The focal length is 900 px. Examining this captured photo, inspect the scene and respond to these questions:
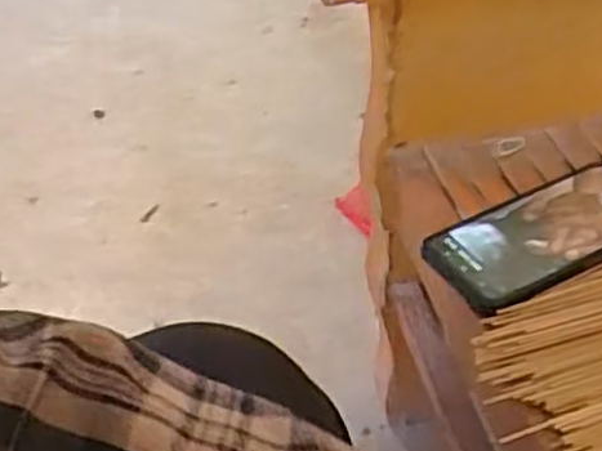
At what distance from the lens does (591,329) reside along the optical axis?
21.71 inches

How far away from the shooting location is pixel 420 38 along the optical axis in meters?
0.67

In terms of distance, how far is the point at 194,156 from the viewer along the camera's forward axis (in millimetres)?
1364

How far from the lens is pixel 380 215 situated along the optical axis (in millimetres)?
779

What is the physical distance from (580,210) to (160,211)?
74.4 centimetres

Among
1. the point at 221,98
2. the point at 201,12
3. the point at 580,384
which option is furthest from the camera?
the point at 201,12

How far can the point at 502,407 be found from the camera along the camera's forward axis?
1.689 ft

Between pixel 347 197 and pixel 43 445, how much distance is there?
3.200ft

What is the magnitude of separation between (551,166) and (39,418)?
1.667 ft

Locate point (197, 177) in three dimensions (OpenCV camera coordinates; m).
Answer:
(-0.151, -0.071, 1.321)

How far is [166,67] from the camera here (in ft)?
5.22

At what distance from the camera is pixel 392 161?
735mm

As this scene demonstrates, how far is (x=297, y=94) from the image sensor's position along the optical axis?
1.56 meters

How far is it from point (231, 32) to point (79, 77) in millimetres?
291

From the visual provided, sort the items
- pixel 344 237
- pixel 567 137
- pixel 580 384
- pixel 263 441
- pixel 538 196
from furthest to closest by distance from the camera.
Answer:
1. pixel 344 237
2. pixel 567 137
3. pixel 538 196
4. pixel 580 384
5. pixel 263 441

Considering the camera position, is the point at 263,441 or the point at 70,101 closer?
the point at 263,441

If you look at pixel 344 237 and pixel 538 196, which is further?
pixel 344 237

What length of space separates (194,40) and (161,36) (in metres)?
0.07

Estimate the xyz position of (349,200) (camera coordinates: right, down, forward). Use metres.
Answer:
(0.066, -0.034, 1.231)

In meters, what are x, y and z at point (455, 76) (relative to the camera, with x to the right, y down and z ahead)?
(0.117, -0.112, 0.687)

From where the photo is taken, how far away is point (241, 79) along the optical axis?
5.148ft

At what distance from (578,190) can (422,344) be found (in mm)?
200

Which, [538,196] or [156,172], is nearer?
[538,196]
